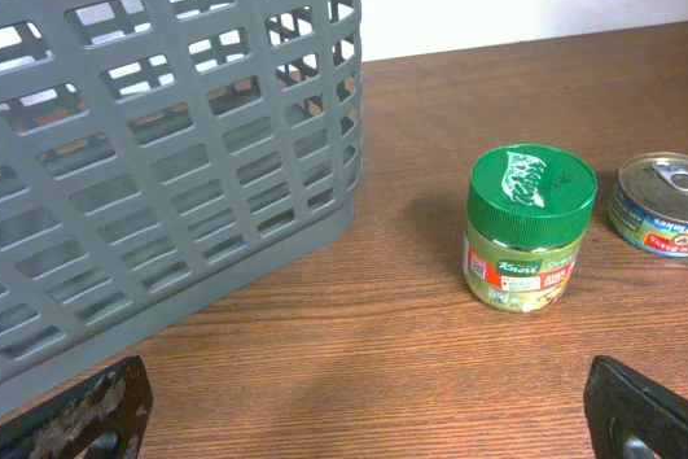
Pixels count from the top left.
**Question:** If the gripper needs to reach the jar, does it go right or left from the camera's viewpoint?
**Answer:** Right

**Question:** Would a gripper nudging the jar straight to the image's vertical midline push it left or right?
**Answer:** Left

